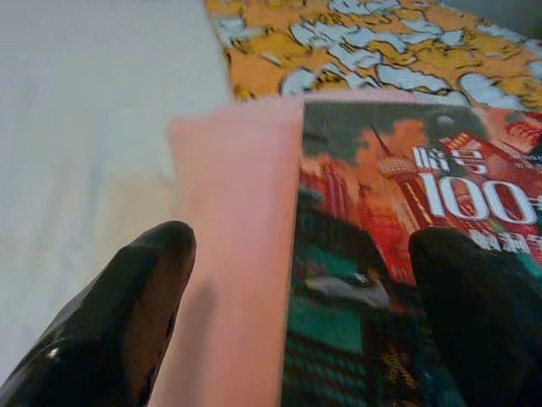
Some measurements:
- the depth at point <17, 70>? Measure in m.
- 0.478 m
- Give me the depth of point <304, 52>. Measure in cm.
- 62.6 cm
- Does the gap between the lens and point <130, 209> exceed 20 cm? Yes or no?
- Yes
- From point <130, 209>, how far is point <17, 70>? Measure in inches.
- 13.2 in
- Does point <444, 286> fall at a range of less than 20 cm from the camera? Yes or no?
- Yes
